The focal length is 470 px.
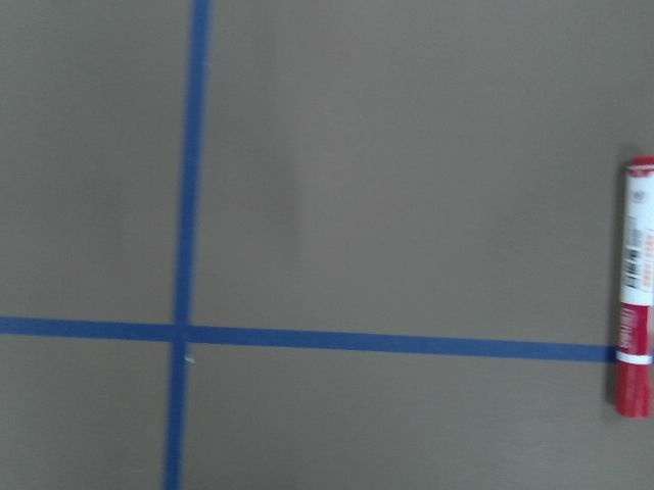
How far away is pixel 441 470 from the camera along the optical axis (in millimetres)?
277

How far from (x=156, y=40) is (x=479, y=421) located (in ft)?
0.913

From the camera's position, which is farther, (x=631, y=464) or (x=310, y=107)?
(x=631, y=464)

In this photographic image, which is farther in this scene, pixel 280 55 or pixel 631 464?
pixel 631 464

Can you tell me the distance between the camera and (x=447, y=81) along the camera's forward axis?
10.13 inches

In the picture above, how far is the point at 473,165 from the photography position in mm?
262

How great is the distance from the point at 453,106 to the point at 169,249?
17.5 centimetres

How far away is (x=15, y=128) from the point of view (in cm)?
25.6

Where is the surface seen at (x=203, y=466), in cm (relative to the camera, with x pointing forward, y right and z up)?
(27.4, -7.1, -12.7)

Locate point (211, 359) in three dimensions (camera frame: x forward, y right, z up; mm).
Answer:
(269, -66, -64)

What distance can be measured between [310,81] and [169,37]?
79 millimetres

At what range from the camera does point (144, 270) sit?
26.4cm

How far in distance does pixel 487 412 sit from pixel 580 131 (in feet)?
0.548

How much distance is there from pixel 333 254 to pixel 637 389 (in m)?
0.191

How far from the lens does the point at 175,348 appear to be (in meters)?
0.268

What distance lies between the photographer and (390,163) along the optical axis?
0.855 feet

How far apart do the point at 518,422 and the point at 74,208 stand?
10.98 inches

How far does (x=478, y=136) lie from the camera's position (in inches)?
10.24

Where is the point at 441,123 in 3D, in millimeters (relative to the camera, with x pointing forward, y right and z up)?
(259, 63, 68)

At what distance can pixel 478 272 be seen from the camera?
10.51 inches
